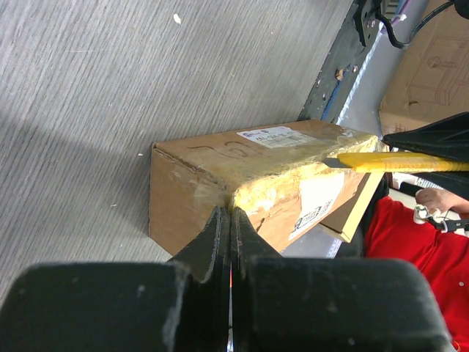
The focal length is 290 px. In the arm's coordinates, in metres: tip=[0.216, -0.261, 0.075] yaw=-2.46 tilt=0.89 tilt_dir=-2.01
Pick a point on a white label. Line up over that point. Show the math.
White label: pixel (275, 137)
Spot straight below the gripper: (190, 191)
Gap right in the picture ≈ 0.097 m
Gap up in the picture ≈ 0.002 m
Picture right, in the arm's axes = (cos(yaw), sin(yaw)) = (cos(-2.46), sin(-2.46)) = (-0.777, -0.630)
Picture up, in the arm's axes = (-sin(yaw), cos(yaw)) = (0.630, -0.777)
Move = gap right * picture right + gap up * picture up = 0.097 * (-0.777, -0.630) + 0.002 * (0.630, -0.777) = (-0.074, -0.063) m
New position = tip + move = (0.216, -0.261) + (-0.074, -0.063) = (0.142, -0.324) m
Distance to move = sqrt((-0.074)^2 + (-0.063)^2) = 0.097 m
Lined up already (within 0.02 m)? 0.097 >= 0.02, so no
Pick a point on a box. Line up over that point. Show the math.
Box: pixel (267, 171)
Spot straight below the gripper: (190, 191)
Gap right in the picture ≈ 0.030 m
Gap up in the picture ≈ 0.013 m
Picture right, in the arm's axes = (cos(yaw), sin(yaw)) = (cos(-2.46), sin(-2.46)) = (-0.777, -0.630)
Picture up, in the arm's axes = (-sin(yaw), cos(yaw)) = (0.630, -0.777)
Move = gap right * picture right + gap up * picture up = 0.030 * (-0.777, -0.630) + 0.013 * (0.630, -0.777) = (-0.015, -0.029) m
New position = tip + move = (0.216, -0.261) + (-0.015, -0.029) = (0.201, -0.290) m
Distance to move = sqrt((-0.015)^2 + (-0.029)^2) = 0.033 m
Lined up already (within 0.02 m)? 0.033 >= 0.02, so no
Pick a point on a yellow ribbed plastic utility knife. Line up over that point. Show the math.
Yellow ribbed plastic utility knife: pixel (406, 161)
Spot straight below the gripper: (190, 191)
Gap right in the picture ≈ 0.144 m
Gap up in the picture ≈ -0.007 m (as if seen from straight overhead; perspective puts the point's pixel above the landing spot)
Picture right, in the arm's axes = (cos(yaw), sin(yaw)) = (cos(-2.46), sin(-2.46)) = (-0.777, -0.630)
Picture up, in the arm's axes = (-sin(yaw), cos(yaw)) = (0.630, -0.777)
Move = gap right * picture right + gap up * picture up = 0.144 * (-0.777, -0.630) + (-0.007) * (0.630, -0.777) = (-0.116, -0.085) m
New position = tip + move = (0.216, -0.261) + (-0.116, -0.085) = (0.100, -0.346) m
Distance to move = sqrt((-0.116)^2 + (-0.085)^2) = 0.144 m
Lined up already (within 0.02 m)? 0.144 >= 0.02, so no
